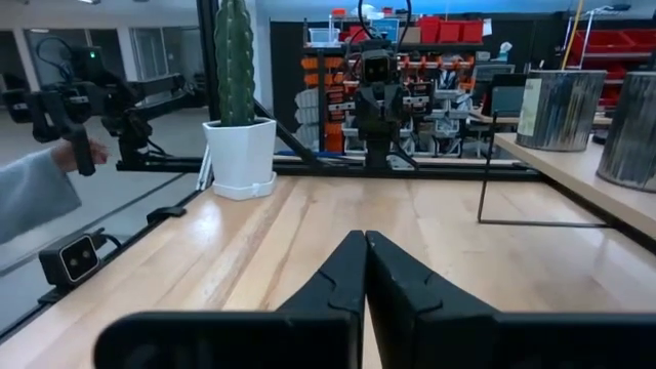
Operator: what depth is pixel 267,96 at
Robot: 16.9 feet.
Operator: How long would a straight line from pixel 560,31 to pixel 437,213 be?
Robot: 17.8 feet.
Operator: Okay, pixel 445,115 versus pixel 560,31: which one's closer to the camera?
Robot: Pixel 445,115.
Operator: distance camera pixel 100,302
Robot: 1.2 feet.
